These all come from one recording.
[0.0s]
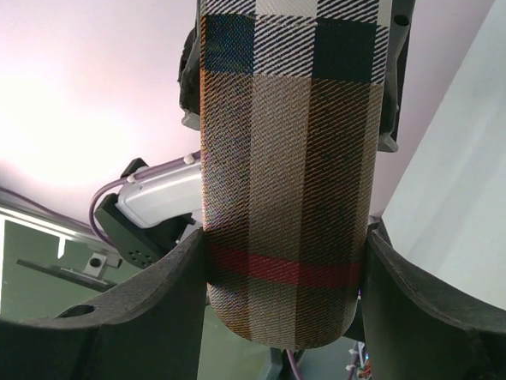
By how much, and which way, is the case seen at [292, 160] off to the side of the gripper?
0.1 inches right.
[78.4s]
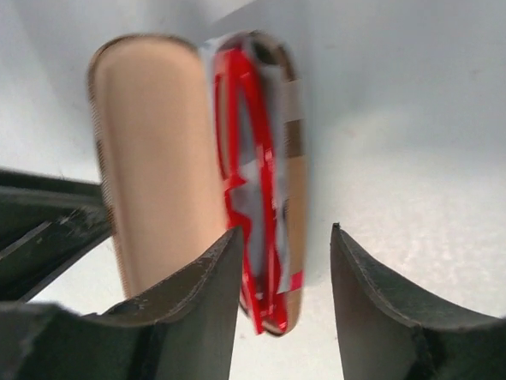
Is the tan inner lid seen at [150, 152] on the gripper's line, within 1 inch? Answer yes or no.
No.
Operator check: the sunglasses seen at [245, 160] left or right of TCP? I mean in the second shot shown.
Left.
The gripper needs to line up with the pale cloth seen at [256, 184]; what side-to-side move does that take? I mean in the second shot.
0.6 inches left.
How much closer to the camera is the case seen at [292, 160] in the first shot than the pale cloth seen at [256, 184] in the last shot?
2.6 inches.
